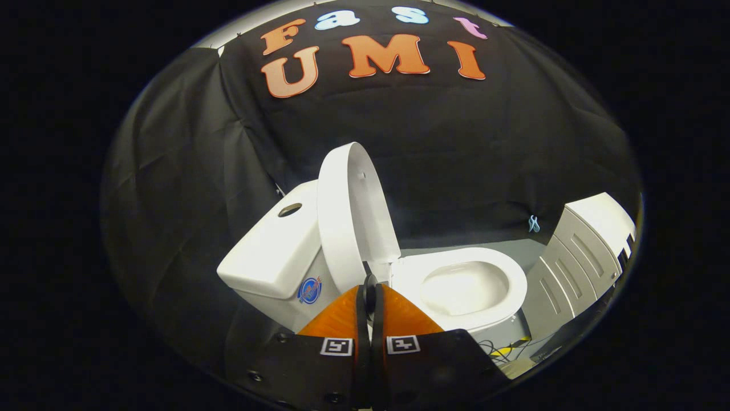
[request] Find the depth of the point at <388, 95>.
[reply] 711 millimetres.
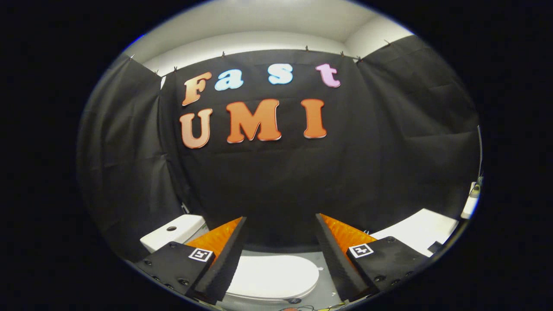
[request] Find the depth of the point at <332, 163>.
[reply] 986 millimetres.
